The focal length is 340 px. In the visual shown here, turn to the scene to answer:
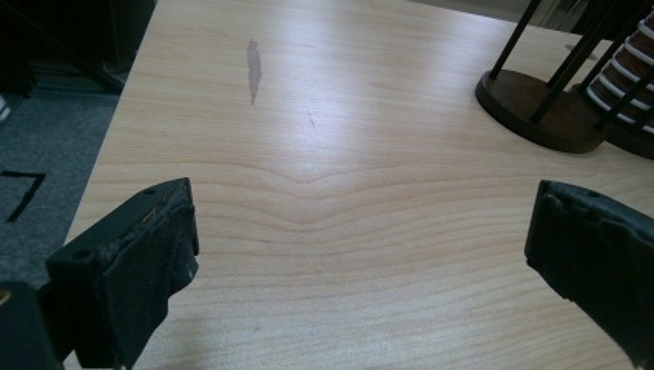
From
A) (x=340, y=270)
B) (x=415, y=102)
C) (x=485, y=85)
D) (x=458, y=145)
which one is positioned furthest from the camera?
(x=485, y=85)

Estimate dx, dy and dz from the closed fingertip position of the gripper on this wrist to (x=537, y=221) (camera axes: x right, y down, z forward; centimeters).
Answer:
(4.2, 0.7, -3.0)

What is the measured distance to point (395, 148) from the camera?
0.207 m

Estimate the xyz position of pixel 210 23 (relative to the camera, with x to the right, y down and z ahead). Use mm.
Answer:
(-95, -132, 272)

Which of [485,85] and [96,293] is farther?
[485,85]

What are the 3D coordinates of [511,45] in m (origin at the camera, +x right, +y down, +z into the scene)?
(0.152, -0.116, 0.275)

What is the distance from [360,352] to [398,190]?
8.9cm

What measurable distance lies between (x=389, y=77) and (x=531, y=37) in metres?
0.337

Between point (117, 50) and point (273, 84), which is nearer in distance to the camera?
point (273, 84)

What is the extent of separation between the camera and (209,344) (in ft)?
0.354

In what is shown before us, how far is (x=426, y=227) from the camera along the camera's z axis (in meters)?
0.166

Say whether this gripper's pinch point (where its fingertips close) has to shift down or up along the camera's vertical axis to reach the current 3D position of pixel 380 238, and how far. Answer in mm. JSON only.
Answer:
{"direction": "down", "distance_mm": 22}

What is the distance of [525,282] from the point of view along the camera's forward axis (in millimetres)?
155

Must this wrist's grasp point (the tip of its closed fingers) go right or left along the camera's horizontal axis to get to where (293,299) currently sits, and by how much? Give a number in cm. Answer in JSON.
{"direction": "left", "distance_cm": 2.2}

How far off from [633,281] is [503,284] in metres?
0.096

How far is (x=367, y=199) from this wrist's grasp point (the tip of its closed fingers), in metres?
0.060

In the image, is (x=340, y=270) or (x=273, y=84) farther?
(x=273, y=84)

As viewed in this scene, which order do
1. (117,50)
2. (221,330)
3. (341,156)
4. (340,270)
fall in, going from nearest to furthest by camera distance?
(221,330), (340,270), (341,156), (117,50)

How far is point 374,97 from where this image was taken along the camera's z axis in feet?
0.807

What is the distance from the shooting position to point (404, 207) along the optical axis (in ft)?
0.566

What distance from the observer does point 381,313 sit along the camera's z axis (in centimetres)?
12.9

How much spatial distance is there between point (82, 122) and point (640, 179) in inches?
52.76

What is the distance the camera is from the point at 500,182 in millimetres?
207

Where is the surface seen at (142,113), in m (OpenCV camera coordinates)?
(-0.099, -0.039, 0.178)

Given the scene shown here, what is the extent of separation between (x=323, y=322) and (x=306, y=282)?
17 millimetres

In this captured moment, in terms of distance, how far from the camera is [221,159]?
0.548ft
